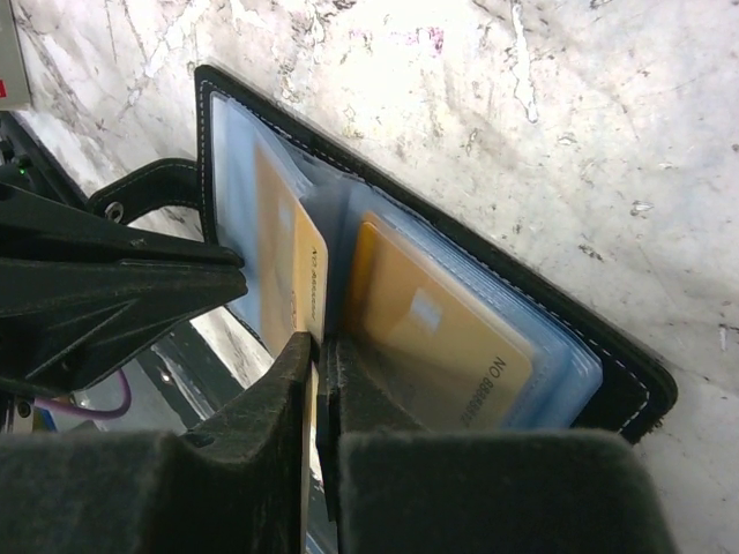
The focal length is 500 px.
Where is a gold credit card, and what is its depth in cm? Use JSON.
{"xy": [443, 354], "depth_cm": 11.8}
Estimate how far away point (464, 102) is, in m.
0.101
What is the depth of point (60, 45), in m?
0.259
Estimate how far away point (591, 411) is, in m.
0.097
